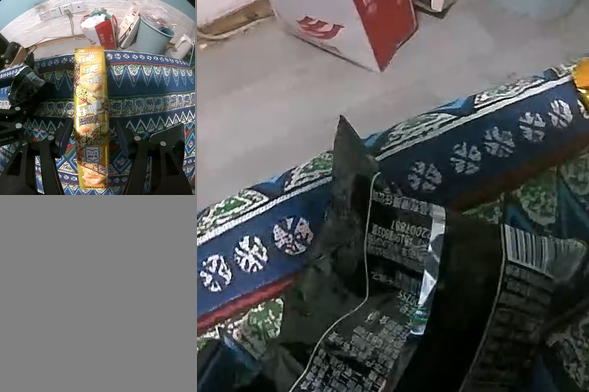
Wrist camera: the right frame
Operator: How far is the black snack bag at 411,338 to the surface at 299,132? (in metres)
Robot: 0.545 metres.
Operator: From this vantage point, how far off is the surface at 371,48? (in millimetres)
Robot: 556 millimetres.
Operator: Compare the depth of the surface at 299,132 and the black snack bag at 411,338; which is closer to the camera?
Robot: The black snack bag at 411,338.
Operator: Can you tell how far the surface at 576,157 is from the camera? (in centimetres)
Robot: 14.0 centimetres.
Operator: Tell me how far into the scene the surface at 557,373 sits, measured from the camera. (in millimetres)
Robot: 88 millimetres.
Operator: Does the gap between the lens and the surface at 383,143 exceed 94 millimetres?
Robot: Yes.
